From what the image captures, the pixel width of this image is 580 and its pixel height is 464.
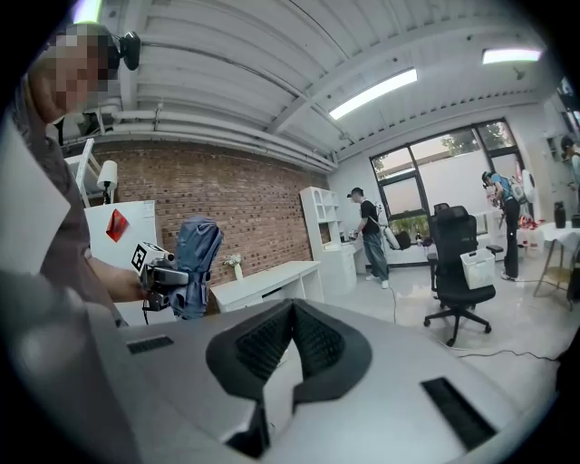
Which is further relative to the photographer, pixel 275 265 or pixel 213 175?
pixel 275 265

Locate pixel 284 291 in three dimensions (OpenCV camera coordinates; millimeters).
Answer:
(-112, 818, 1779)

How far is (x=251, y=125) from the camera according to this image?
5.825 ft

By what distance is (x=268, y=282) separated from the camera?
128.0 centimetres

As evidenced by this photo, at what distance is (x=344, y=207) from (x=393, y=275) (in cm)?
185.4

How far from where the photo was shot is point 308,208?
241.6 cm

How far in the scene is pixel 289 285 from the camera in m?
1.667

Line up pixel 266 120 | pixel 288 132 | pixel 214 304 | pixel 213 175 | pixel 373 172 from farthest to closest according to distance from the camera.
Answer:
1. pixel 373 172
2. pixel 288 132
3. pixel 266 120
4. pixel 213 175
5. pixel 214 304

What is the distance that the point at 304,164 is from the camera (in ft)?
8.688

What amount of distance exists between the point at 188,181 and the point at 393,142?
388.6 centimetres

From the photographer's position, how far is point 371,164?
2.699 m

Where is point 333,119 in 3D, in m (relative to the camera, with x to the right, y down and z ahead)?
(0.692, -1.914, 1.887)

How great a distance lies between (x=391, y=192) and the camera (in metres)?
2.678

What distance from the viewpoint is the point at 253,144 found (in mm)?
1787

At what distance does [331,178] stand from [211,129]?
2895 mm

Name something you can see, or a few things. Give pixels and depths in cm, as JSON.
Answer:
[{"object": "desk", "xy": [273, 284], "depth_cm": 121.6}, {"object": "umbrella", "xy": [195, 264], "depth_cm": 23.9}]

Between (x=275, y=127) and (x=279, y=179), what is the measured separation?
85.7 cm
